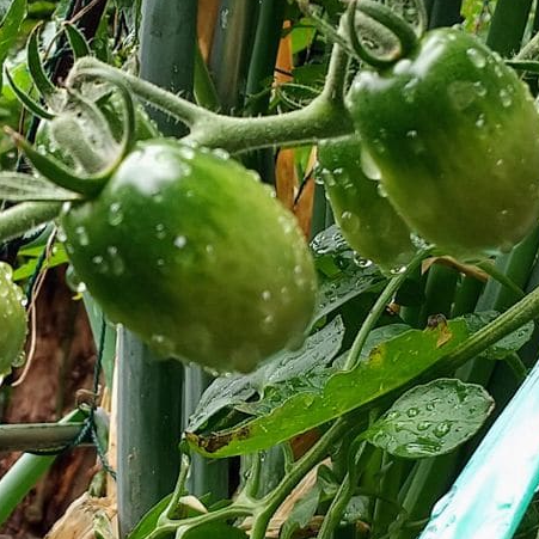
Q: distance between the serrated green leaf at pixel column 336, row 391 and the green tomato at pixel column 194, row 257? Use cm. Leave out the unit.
17.0

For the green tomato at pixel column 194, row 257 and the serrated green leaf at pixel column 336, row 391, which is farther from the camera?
serrated green leaf

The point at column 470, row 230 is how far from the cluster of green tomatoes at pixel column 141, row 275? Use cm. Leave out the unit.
5.2

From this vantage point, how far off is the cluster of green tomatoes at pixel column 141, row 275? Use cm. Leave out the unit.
25.5

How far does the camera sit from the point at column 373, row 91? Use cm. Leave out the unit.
26.5

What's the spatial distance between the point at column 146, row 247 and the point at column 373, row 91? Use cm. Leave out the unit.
4.3

